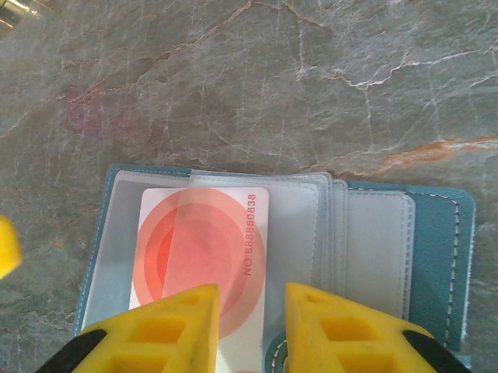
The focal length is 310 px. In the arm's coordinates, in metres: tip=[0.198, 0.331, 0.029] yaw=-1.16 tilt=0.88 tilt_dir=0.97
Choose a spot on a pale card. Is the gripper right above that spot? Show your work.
Pale card: at (202, 249)
Where the gripper would land: (261, 296)
Offset right in the image ≈ -0.021 m
Offset up in the image ≈ 0.015 m
Image right, in the arm's axes = (cos(yaw), sin(yaw)) = (cos(-1.16), sin(-1.16)) = (0.399, -0.917)
Image up, in the arm's axes = (-sin(yaw), cos(yaw)) = (0.917, 0.399)
Move = offset right · image right + offset up · image up = -0.021 · (0.399, -0.917) + 0.015 · (0.917, 0.399) = (0.005, 0.025) m
Goal = tip + move = (0.198, 0.331) + (0.005, 0.025) = (0.203, 0.356) m
Distance to move = √(0.005² + 0.025²) = 0.025 m
Lined up (within 0.02 m)? 0.025 ≥ 0.02, so no
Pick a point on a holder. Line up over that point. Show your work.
Holder: at (445, 256)
Where the gripper would land: (261, 296)
Offset right in the image ≈ 0.052 m
Offset up in the image ≈ 0.011 m
Image right, in the arm's axes = (cos(yaw), sin(yaw)) = (cos(-1.16), sin(-1.16)) = (0.399, -0.917)
Image up, in the arm's axes = (-sin(yaw), cos(yaw)) = (0.917, 0.399)
Move = offset right · image right + offset up · image up = 0.052 · (0.399, -0.917) + 0.011 · (0.917, 0.399) = (0.031, -0.043) m
Goal = tip + move = (0.198, 0.331) + (0.031, -0.043) = (0.229, 0.288) m
Distance to move = √(0.031² + (-0.043)²) = 0.053 m
Lined up before the move (within 0.02 m)? 0.053 ≥ 0.02, so no
